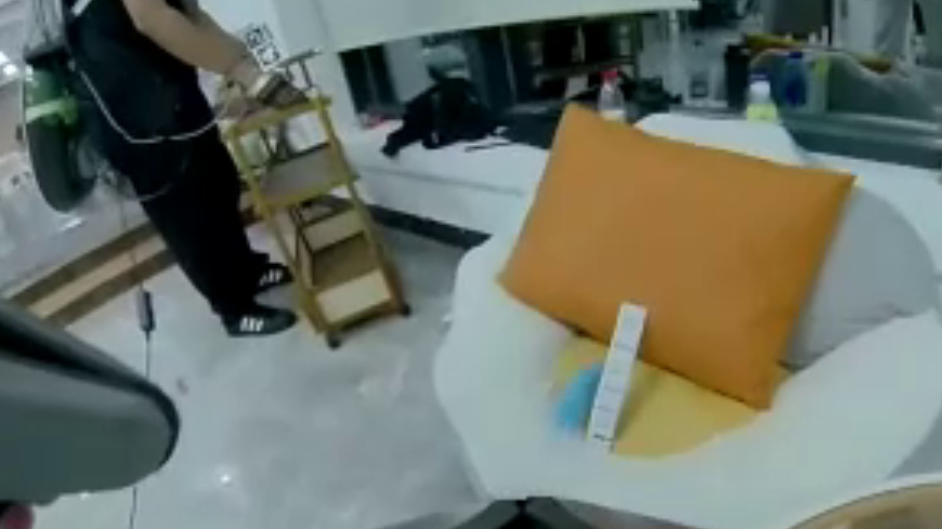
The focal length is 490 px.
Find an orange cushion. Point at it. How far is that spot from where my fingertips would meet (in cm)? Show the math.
Where the fingertips would meet: at (500, 494), depth ≈ 10.7 cm
Orange cushion: at (703, 235), depth ≈ 72.5 cm
Forward = object depth − fingertip depth = 72.5 − 10.7 = 61.8 cm
Right of the fingertips ≈ 27.1 cm
Down from the fingertips ≈ -9.8 cm
Distance = √(forward² + right² + down²) = √(61.8² + 27.1² + (-9.8)²) = 68.2 cm
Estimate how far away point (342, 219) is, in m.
1.824
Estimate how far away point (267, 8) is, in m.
1.965
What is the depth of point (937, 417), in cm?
52.0
